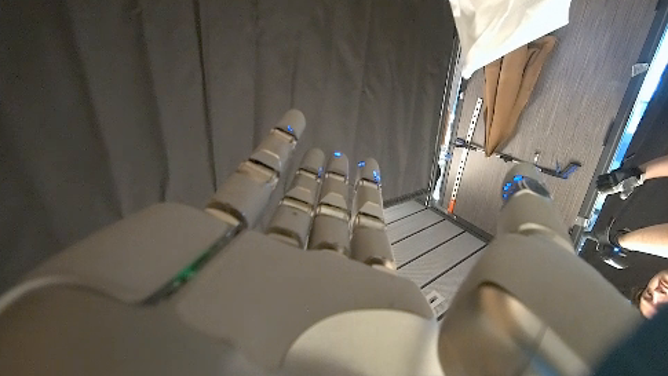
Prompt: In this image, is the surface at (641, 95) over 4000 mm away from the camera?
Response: nope

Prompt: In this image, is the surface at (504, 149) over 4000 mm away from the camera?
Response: nope

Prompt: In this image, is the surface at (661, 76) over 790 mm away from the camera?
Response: yep

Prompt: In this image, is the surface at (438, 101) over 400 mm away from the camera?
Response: yep

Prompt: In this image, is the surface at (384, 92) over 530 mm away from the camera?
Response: yep

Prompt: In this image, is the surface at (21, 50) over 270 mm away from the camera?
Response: yep

